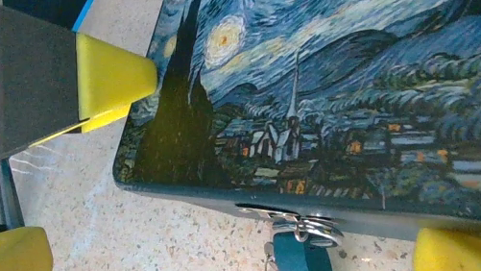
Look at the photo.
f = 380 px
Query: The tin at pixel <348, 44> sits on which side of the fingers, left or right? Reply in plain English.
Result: Looks like right.
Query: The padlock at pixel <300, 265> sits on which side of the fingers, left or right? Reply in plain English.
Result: Looks like right.
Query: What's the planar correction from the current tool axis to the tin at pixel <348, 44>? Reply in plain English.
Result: It's 3.2 cm right and 4.2 cm up.
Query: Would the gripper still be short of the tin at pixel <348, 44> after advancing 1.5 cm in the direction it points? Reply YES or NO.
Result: YES
